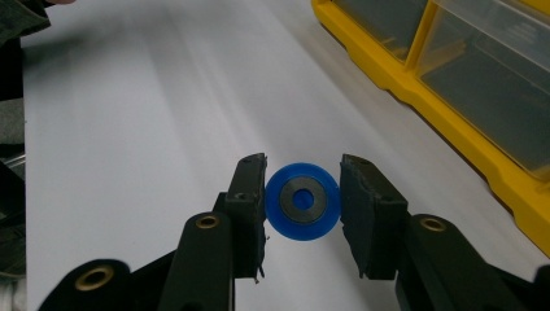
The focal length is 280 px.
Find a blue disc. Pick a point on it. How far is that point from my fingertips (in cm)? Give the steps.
Where the fingertips would meet: at (296, 171), depth ≈ 11.2 cm
Blue disc: at (302, 192), depth ≈ 8.8 cm
Ahead = object depth − fingertip depth = 8.8 − 11.2 = -2.4 cm
Right of the fingertips ≈ 0.0 cm
Down from the fingertips ≈ 0.5 cm
Straight-line distance = √(ahead² + right² + down²) = √((-2.4)² + 0.0² + 0.5²) = 2.5 cm
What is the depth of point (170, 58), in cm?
30.7
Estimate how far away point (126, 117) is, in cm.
26.9
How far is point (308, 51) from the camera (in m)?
0.289
